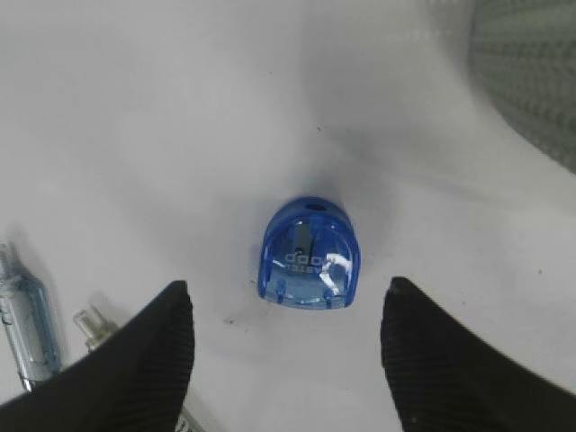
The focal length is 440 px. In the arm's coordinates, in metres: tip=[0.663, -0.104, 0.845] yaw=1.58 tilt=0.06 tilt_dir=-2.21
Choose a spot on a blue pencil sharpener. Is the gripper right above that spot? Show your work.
Blue pencil sharpener: at (310, 251)
Going straight down, the gripper lands at: (288, 231)
Gap right in the image ≈ 0.008 m
Gap up in the image ≈ -0.008 m
Image right, in the arm's axes = (cos(yaw), sin(yaw)) = (cos(1.58), sin(1.58)) = (-0.009, 1.000)
Image up, in the arm's axes = (-sin(yaw), cos(yaw)) = (-1.000, -0.009)
Move = gap right · image right + gap up · image up = 0.008 · (-0.009, 1.000) + (-0.008) · (-1.000, -0.009) = (0.008, 0.008) m
Goal = tip + move = (0.663, -0.104) + (0.008, 0.008) = (0.671, -0.096) m
Length of the move = √(0.008² + 0.008²) = 0.011 m
Lined up (within 0.02 m)? 0.011 < 0.02, so yes
